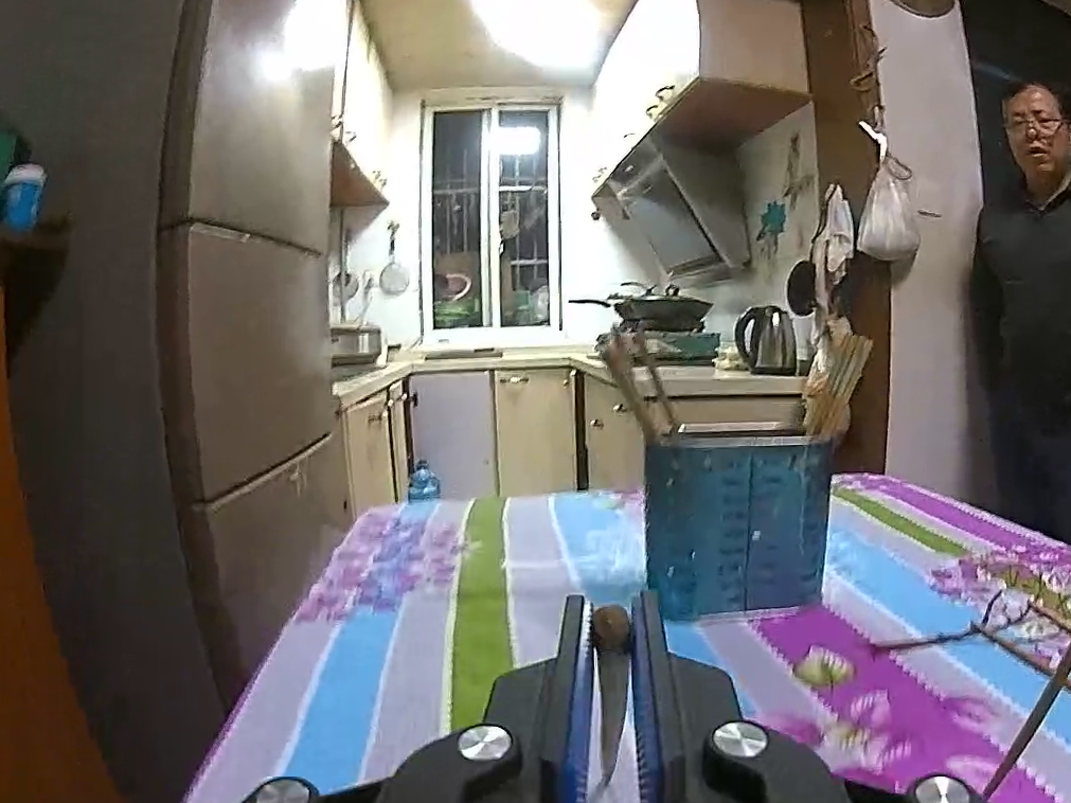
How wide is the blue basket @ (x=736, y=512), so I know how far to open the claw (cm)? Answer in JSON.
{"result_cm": 14.5}
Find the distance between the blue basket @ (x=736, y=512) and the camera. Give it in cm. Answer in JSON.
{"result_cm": 47.9}
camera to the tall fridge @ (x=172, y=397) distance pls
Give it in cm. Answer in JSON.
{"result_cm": 66.2}
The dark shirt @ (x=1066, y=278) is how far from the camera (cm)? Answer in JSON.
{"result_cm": 115.6}
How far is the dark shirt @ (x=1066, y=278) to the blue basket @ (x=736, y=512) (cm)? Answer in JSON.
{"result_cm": 122.7}
